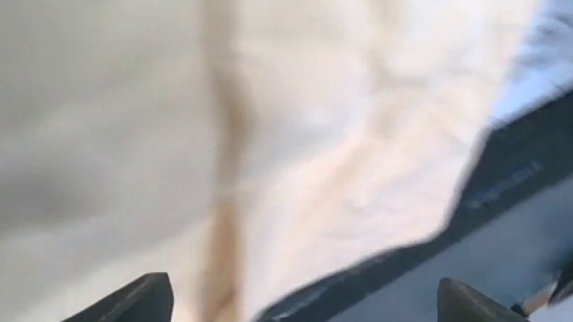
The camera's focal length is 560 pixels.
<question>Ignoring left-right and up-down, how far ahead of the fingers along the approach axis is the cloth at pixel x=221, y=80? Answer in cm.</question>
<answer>Close to 5.1 centimeters.</answer>
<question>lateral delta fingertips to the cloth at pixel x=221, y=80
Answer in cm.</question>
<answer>2.3 centimeters to the left or so.</answer>
